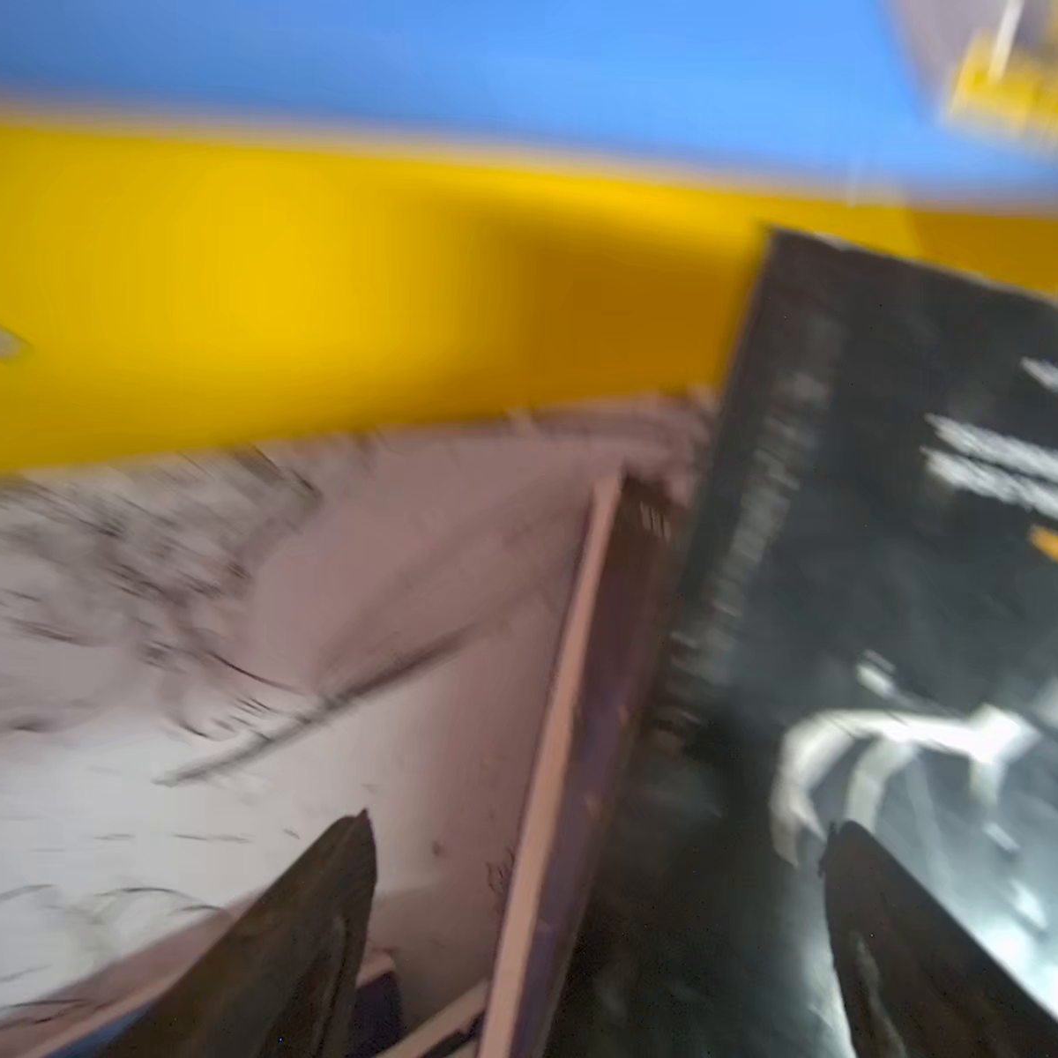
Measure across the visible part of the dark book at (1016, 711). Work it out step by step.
True size ≈ 11.0 cm
Edges: (1009, 1006), (1026, 296)
Apparent size = √((1026 - 1009)² + (1006 - 296)²) = 710 px
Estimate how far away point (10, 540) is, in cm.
17.4
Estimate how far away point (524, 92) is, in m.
0.108
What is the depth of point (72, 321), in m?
0.184
